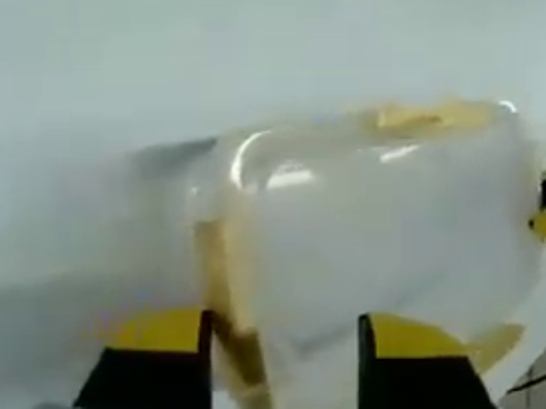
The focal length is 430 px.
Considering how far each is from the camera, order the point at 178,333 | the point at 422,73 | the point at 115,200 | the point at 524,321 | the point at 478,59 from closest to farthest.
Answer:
the point at 178,333 < the point at 115,200 < the point at 422,73 < the point at 478,59 < the point at 524,321

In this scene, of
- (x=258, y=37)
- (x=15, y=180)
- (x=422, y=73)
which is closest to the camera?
(x=15, y=180)

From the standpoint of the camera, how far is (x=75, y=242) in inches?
6.33

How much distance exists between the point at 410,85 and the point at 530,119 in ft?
0.567

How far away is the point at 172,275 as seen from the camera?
7.13 inches

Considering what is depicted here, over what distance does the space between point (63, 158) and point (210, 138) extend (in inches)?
2.61

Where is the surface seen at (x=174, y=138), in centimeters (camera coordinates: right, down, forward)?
(-4.3, -2.8, 18.0)

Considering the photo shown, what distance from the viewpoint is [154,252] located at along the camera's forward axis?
0.177 m

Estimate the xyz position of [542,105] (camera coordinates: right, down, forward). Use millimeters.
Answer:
(268, -86, 353)

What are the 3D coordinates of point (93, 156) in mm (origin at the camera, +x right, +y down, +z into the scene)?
(-74, -17, 164)

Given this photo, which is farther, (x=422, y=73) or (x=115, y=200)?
(x=422, y=73)

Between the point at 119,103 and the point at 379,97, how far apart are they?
0.487ft

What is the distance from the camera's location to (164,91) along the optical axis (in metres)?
0.178

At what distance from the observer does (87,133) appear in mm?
162

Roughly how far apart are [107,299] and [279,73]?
0.441 ft

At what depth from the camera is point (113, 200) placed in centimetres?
16.8

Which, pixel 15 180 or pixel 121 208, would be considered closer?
pixel 15 180

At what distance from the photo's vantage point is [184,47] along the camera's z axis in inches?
7.14

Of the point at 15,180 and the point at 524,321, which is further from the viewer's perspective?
the point at 524,321

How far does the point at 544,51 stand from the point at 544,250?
0.690 ft

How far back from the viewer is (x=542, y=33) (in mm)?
368

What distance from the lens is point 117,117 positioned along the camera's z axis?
0.168 m

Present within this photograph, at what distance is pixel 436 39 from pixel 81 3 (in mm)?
232
